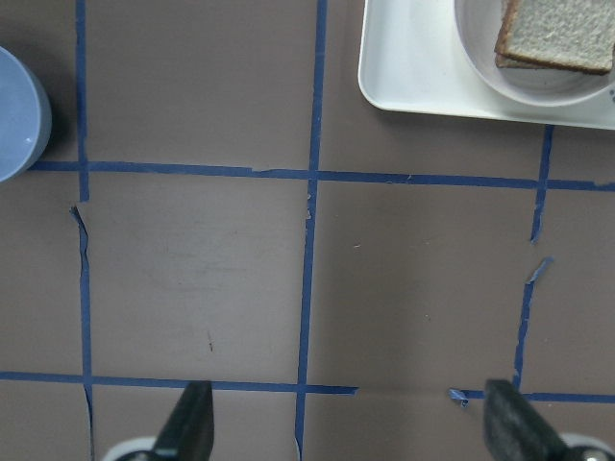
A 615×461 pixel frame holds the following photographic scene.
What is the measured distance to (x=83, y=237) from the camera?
0.48 m

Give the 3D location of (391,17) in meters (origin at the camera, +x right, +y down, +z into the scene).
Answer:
(0.081, -0.213, 0.441)

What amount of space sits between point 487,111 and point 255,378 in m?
0.38

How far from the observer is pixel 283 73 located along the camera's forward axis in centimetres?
45.1

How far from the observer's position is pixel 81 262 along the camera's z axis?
0.48 metres

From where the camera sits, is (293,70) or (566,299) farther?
(566,299)

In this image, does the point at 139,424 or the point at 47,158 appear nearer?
the point at 47,158

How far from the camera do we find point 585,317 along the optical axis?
1.583ft

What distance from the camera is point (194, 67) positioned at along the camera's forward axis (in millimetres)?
450

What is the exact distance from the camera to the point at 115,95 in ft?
1.49

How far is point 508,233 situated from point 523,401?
376 mm

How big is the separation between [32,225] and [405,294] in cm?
40.6

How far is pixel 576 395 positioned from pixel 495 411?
0.46 meters

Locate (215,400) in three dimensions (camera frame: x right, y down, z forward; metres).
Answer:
(-0.107, 0.191, 0.504)

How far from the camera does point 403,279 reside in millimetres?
481

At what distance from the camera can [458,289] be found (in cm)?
48.0

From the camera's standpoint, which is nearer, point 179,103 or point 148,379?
point 179,103

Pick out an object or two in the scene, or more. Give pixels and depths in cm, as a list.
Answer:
- bread (553,33): 41.2 cm
